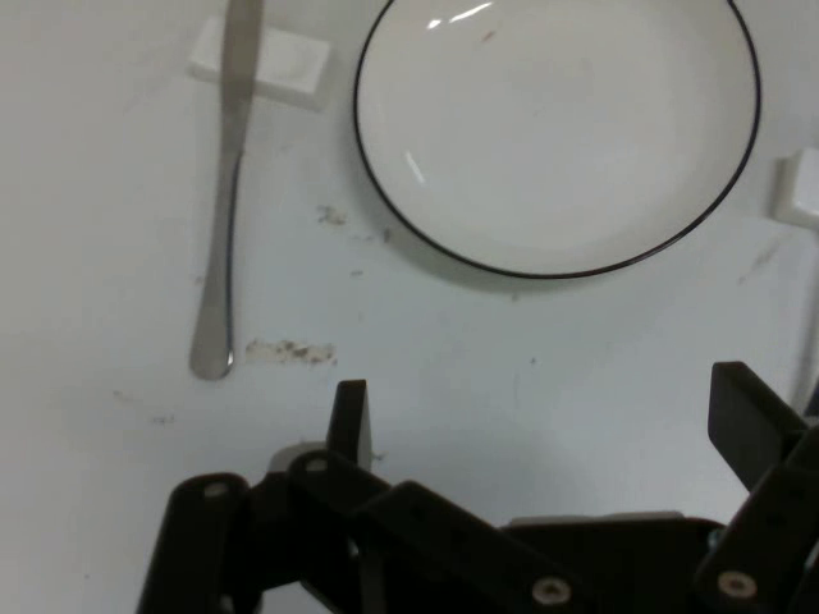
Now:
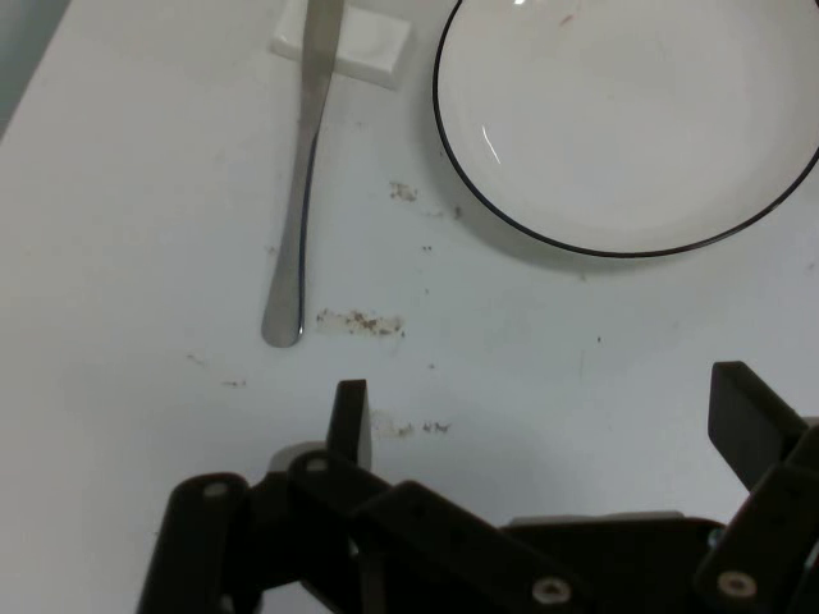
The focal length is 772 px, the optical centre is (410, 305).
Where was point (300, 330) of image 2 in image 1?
[229, 362]
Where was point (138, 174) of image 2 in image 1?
[56, 206]
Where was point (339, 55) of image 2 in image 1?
[259, 78]
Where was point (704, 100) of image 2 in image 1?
[628, 113]
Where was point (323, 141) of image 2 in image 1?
[246, 166]
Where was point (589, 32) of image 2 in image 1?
[511, 47]
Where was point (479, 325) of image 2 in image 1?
[412, 350]
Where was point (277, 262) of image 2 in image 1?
[203, 293]
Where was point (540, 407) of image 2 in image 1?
[476, 431]
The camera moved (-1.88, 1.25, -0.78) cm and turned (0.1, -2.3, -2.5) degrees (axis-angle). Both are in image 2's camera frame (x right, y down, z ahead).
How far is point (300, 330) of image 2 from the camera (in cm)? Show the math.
Match in image 1: (229, 362)
Lens distortion: small
Corrected for the turn = (229, 362) rotated by (-0.1, 2.3, 2.5) degrees = (259, 356)
Shift in x = 259 - 300 = -41 px
Pixels from centre = 259 - 410 = -151 px
Depth = (focal length * move right - pixels from centre * move ahead) / shift = (772 * (-1.88) - (-151) * (-0.78)) / (-41) = (-1451.36 - 117.78) / (-41) = -1569.14 / (-41) = 38.3 cm
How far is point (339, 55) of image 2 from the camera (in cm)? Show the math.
Match in image 1: (259, 78)
Lens distortion: small
Corrected for the turn = (259, 78) rotated by (-0.1, 2.3, 2.5) degrees = (301, 75)
Shift in x = 301 - 339 = -38 px
Pixels from centre = 301 - 410 = -109 px
Depth = (focal length * move right - pixels from centre * move ahead) / shift = (772 * (-1.88) - (-109) * (-0.78)) / (-38) = (-1451.36 - 85.02) / (-38) = -1536.38 / (-38) = 40.4 cm
